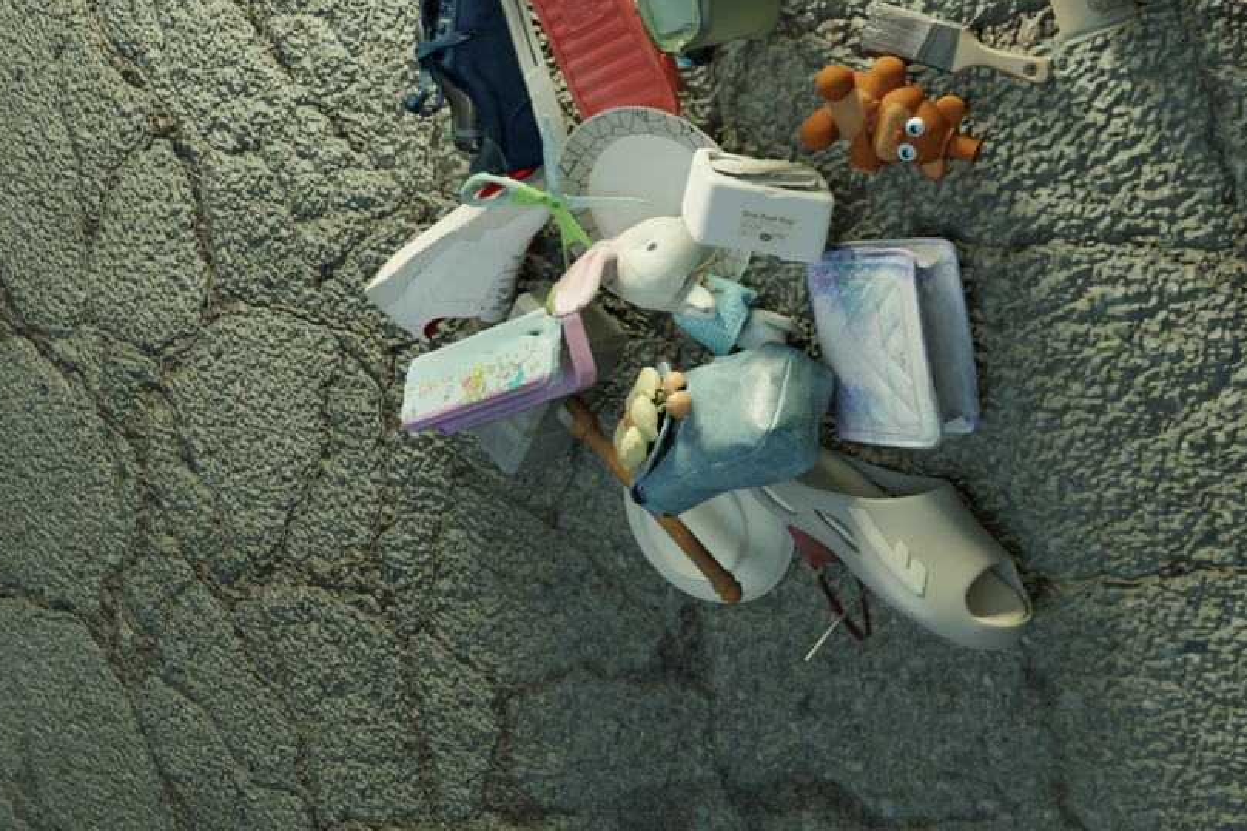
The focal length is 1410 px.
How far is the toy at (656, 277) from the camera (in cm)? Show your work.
Edges: (563, 275), (796, 330)
Real span: about 19.8 cm
Span in pixels = sqrt((796 - 563)^2 + (330 - 275)^2) = 239 px
Distance = focal length * real span / span in pixels = 1410 * 19.8 / 239 = 116.8 cm
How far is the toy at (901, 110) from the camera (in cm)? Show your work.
Edges: (800, 139), (980, 139)
Real span: about 13.5 cm
Span in pixels = 980 - 800 = 180 px
Distance = focal length * real span / span in pixels = 1410 * 13.5 / 180 = 105.8 cm
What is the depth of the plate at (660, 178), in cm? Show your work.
Edges: (568, 137), (742, 274)
Real span: about 19.0 cm
Span in pixels = sqrt((742 - 568)^2 + (274 - 137)^2) = 221 px
Distance = focal length * real span / span in pixels = 1410 * 19.0 / 221 = 121.2 cm
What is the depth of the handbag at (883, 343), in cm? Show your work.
Edges: (894, 238), (893, 448)
Real span: about 16.4 cm
Span in pixels = sqrt((894 - 893)^2 + (448 - 238)^2) = 210 px
Distance = focal length * real span / span in pixels = 1410 * 16.4 / 210 = 110.1 cm
